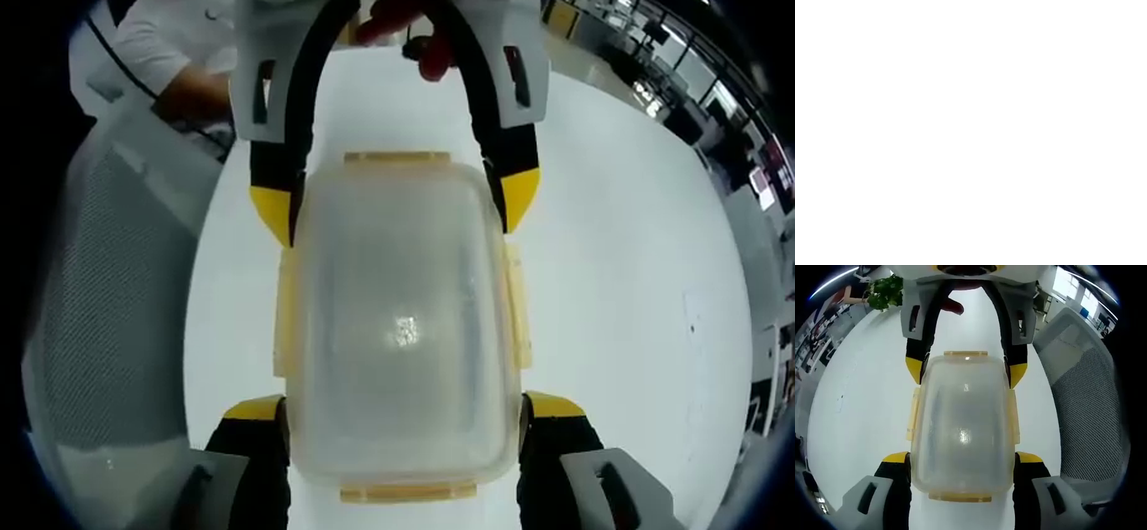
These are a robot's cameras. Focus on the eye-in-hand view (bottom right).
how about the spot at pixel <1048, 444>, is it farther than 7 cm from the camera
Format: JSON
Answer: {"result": true}
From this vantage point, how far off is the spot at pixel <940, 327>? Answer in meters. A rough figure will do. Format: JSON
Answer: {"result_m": 0.30}
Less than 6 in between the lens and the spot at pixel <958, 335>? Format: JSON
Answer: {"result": false}
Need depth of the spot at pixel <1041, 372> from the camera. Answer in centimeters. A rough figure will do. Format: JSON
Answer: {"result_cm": 23}
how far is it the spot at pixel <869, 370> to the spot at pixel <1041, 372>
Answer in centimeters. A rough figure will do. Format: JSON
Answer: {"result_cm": 46}
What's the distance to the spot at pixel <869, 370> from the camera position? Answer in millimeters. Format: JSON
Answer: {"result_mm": 242}
